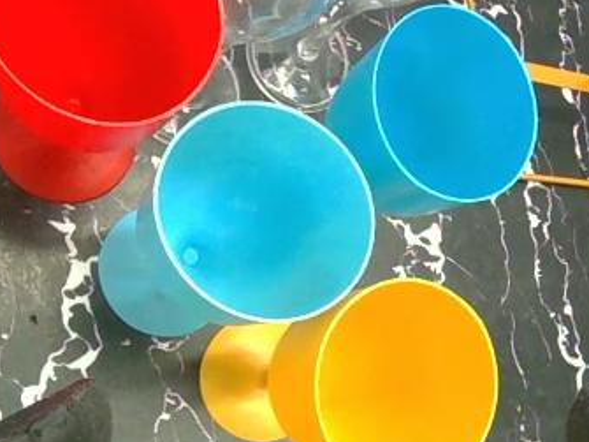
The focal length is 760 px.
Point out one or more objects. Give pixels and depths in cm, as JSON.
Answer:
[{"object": "red cup", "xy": [92, 14], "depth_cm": 33.3}, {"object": "yellow cup", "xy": [392, 384], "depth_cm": 34.3}]

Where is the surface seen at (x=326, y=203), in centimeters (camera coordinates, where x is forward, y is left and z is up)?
(31.7, -1.4, 0.7)

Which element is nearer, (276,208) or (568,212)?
(276,208)

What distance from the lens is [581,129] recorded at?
0.568m

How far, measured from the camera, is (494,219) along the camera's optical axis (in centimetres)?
52.3

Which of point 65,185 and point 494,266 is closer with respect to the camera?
point 65,185

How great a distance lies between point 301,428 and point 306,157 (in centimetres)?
10.8

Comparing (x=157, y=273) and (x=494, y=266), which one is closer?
(x=157, y=273)

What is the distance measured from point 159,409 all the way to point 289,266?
0.135 m

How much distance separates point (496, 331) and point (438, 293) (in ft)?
0.723

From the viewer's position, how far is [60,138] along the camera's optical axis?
293 millimetres

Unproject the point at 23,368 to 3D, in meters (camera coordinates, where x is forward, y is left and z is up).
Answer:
(0.393, 0.138, -0.076)

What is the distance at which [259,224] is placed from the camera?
0.356 metres

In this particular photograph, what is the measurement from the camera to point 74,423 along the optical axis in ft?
0.421

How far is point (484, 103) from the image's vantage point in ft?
1.172

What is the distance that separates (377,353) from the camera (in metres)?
0.348

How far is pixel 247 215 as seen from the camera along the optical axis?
0.358 m

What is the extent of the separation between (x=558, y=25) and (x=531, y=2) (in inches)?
1.08
